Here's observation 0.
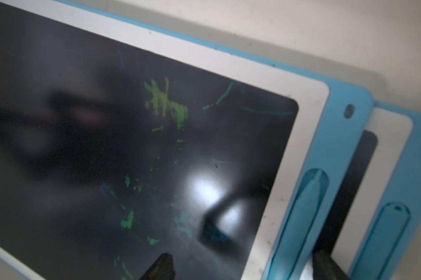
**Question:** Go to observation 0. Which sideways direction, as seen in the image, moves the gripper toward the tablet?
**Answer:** left

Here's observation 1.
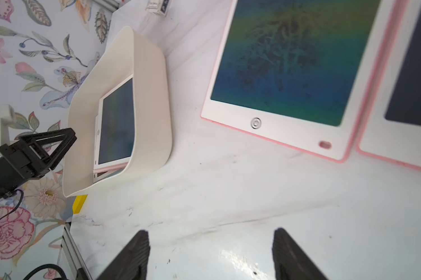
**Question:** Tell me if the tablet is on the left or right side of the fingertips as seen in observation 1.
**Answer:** right

